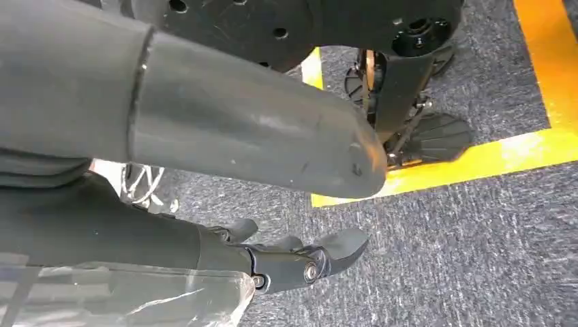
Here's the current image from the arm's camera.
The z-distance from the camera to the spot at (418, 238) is 62 cm.
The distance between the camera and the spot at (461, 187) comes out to 59 cm.
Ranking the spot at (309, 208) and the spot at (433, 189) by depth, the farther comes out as the spot at (309, 208).
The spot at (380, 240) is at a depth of 67 cm.
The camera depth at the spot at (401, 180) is 66 cm.
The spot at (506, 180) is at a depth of 55 cm.
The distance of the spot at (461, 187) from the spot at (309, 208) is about 37 cm.
